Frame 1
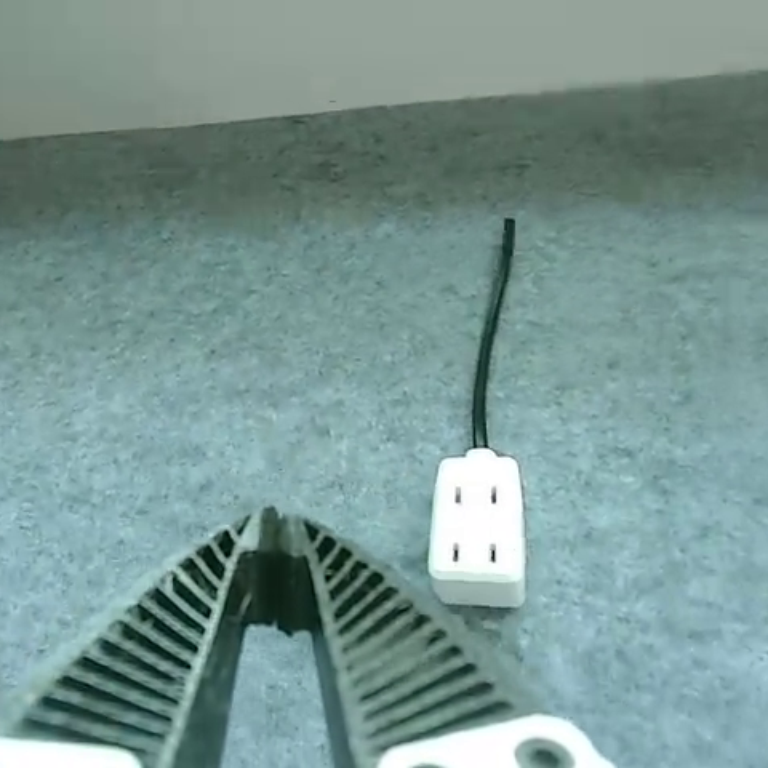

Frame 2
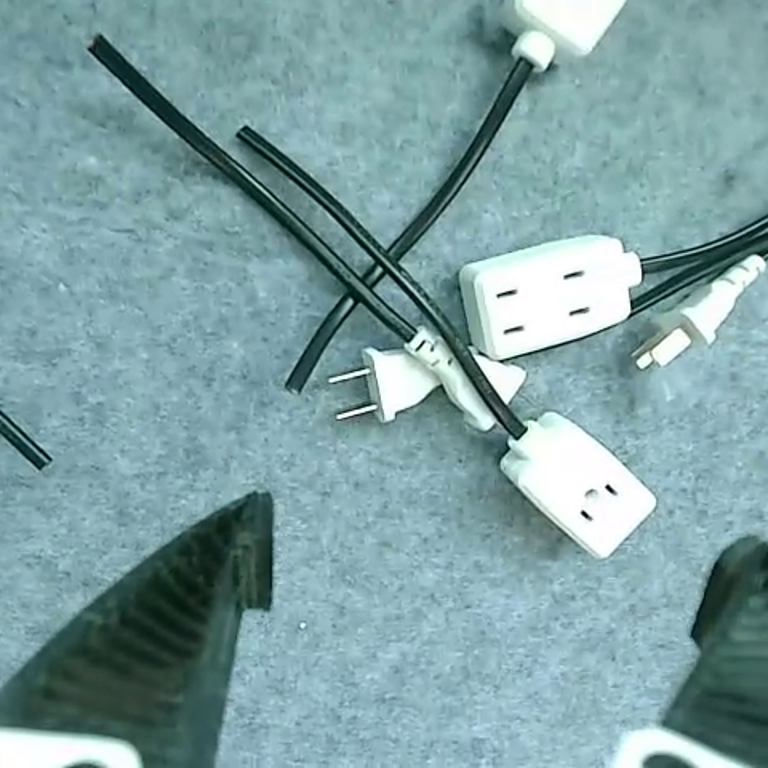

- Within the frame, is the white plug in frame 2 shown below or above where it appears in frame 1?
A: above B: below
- A: above
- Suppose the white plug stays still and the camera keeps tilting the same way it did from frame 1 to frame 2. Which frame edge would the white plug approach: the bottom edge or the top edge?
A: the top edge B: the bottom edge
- A: the top edge
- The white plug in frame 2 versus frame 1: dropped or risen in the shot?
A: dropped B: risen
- B: risen
